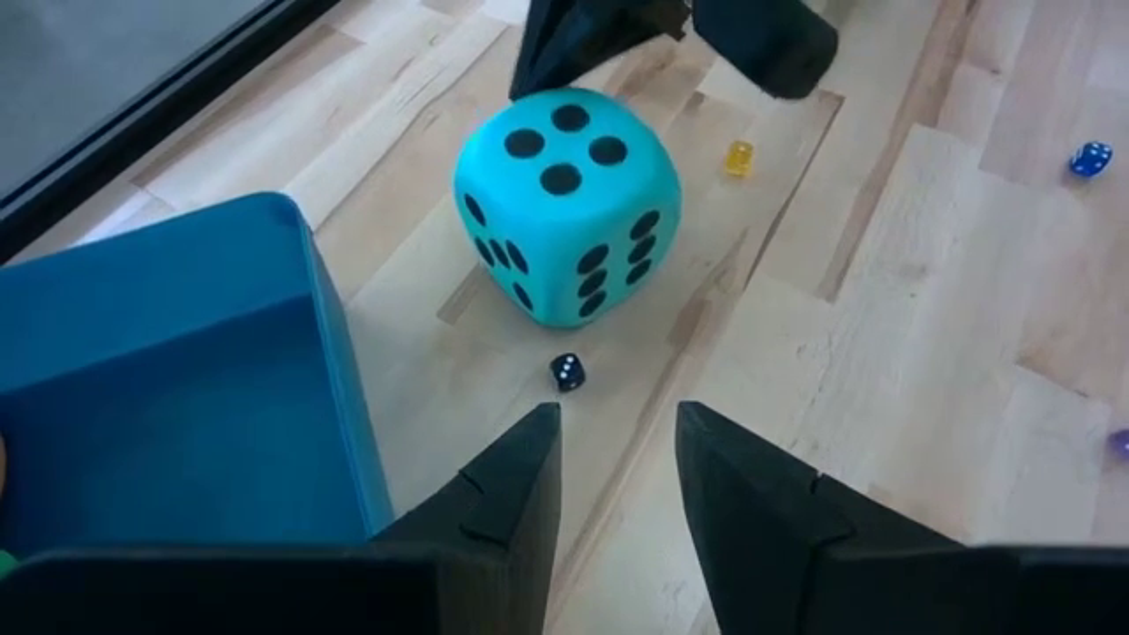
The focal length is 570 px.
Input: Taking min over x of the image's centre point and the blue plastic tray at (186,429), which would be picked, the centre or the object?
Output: the object
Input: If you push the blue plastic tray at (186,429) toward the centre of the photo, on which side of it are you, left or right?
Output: left
